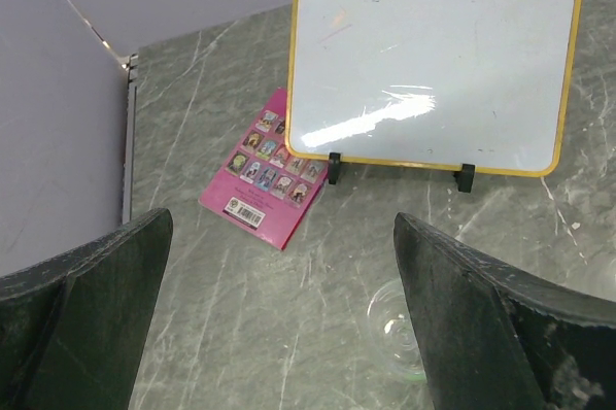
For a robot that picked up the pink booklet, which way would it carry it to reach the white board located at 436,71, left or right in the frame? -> Right.
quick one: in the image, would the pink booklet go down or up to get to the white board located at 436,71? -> Up.
